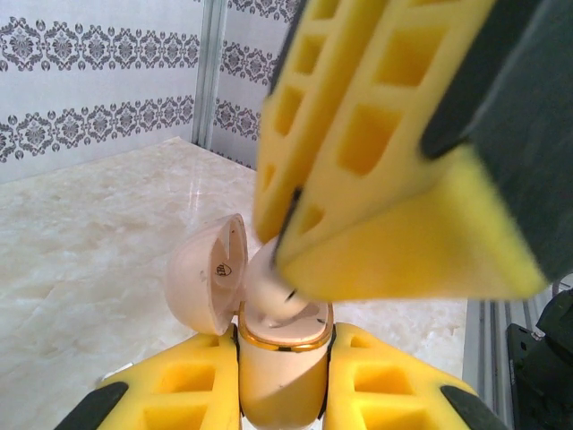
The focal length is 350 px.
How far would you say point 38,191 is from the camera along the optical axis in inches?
21.75

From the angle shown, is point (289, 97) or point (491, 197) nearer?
point (491, 197)

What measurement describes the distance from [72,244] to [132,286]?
0.114 meters

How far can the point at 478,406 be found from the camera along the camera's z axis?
0.195 feet

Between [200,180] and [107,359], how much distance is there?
16.54 inches

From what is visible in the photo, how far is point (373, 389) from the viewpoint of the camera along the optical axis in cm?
7.3

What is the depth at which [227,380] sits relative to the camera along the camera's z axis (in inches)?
2.61

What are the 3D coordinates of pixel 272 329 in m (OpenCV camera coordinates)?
(-0.002, 0.024, 0.075)

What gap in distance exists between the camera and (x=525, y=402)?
39.0 cm

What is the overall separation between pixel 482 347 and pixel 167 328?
410 millimetres

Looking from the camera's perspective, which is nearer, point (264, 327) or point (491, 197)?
point (491, 197)

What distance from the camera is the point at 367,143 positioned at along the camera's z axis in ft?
0.177

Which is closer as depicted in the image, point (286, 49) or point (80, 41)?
point (286, 49)

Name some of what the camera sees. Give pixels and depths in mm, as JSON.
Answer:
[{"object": "gold-rimmed tan case", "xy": [282, 381], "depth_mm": 75}]

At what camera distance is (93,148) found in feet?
2.192

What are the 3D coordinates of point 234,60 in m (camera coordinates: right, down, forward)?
(-0.107, -0.364, 0.810)

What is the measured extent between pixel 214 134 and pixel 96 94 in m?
0.323

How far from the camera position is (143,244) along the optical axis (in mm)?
499
